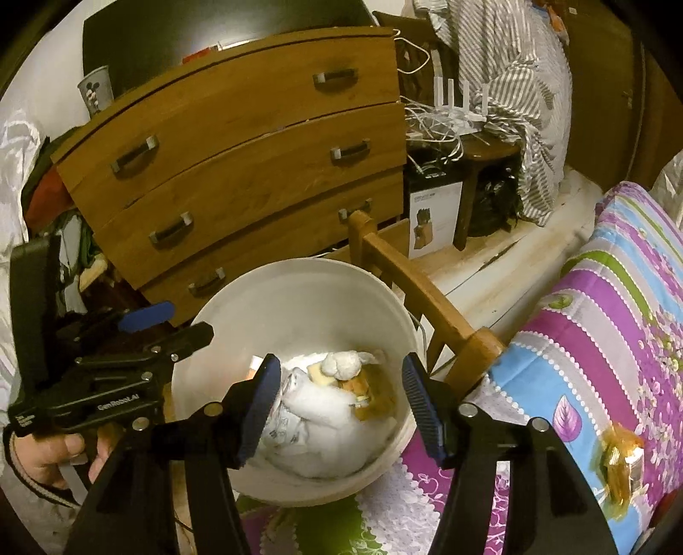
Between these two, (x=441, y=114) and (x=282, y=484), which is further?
(x=441, y=114)

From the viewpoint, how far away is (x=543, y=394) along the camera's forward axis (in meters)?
0.178

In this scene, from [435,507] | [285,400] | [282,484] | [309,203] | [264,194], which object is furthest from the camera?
[309,203]

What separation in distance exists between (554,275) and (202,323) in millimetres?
1197

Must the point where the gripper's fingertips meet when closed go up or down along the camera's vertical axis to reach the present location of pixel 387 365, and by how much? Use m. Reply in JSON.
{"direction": "down", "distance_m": 0.057}

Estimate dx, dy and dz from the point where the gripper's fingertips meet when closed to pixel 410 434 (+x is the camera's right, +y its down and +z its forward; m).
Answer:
(0.049, 0.066, 0.035)

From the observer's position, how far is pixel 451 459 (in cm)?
6.2

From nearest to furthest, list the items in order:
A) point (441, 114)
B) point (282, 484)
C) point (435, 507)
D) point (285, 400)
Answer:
point (435, 507)
point (282, 484)
point (285, 400)
point (441, 114)

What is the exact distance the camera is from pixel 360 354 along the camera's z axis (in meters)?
0.352

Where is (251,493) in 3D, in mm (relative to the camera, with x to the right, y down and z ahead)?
(-68, 153, 147)

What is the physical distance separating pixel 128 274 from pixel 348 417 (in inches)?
21.53

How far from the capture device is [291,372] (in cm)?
35.8

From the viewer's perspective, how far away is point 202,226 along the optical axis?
1.612ft

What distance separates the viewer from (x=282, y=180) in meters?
0.521

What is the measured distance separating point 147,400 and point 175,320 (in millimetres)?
626

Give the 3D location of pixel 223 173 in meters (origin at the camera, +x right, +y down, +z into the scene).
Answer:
(-0.231, -0.236, 0.444)

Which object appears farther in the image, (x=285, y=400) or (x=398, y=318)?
(x=285, y=400)

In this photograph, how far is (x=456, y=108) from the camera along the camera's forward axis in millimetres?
769

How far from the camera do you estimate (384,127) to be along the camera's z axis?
0.542 m

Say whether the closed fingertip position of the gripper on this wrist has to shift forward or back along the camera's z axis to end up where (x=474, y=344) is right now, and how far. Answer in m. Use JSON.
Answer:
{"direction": "forward", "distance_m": 0.069}

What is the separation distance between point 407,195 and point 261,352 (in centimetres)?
63.8

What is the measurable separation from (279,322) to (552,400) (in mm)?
335

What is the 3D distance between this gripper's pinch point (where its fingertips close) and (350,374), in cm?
23.2

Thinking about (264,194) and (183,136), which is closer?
(183,136)

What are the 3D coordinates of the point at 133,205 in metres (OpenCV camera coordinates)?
(-0.409, -0.172, 0.376)

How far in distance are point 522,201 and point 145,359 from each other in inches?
50.82

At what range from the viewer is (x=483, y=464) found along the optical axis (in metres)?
0.052
